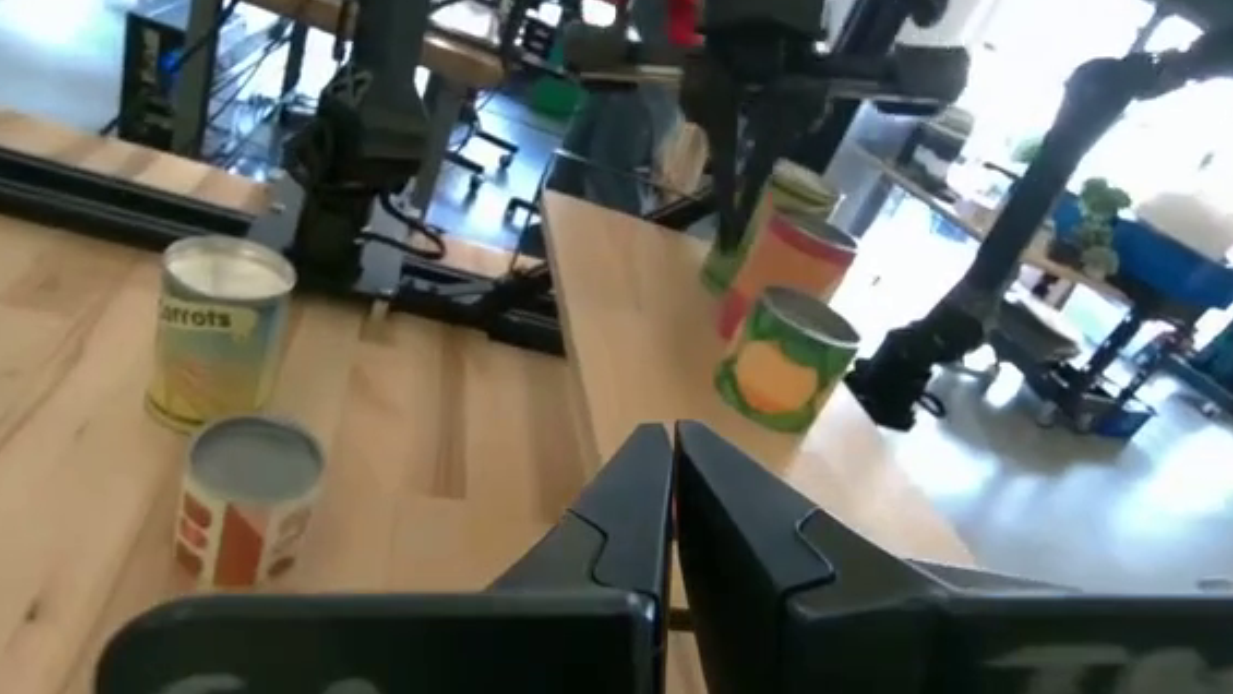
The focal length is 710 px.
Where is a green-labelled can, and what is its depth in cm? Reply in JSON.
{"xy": [788, 356], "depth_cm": 36.3}
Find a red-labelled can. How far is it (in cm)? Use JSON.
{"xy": [252, 485], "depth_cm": 33.2}
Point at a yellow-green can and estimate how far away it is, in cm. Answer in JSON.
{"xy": [228, 278], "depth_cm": 38.9}
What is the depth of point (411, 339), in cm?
58.3
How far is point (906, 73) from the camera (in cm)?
30.6
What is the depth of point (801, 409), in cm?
37.8
